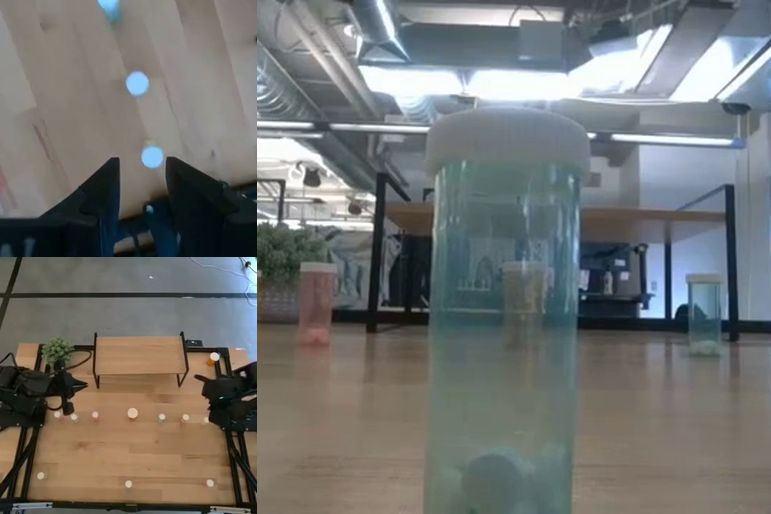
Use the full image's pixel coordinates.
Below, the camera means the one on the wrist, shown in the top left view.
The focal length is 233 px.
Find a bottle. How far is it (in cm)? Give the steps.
Position in the image: (152, 157)
Opposite edges: (140, 156), (163, 156)
Span in the image = 163 - 140 = 23 px
Physical span ≈ 2.8 cm
Distance from the camera = focal length × physical span / span in the image = 233 × 2.8 / 23 = 28.4 cm
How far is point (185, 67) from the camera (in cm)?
32.6
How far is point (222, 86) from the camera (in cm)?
32.5
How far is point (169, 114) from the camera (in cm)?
33.7
